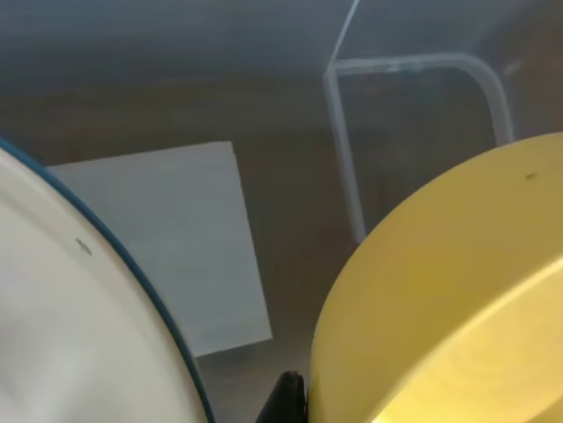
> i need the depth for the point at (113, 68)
approx. 17.3 centimetres
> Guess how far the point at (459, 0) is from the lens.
approx. 20.7 centimetres
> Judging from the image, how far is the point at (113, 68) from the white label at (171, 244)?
approx. 6.6 centimetres
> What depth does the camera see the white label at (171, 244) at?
approx. 16.7 centimetres
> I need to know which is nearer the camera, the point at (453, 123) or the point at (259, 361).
the point at (259, 361)
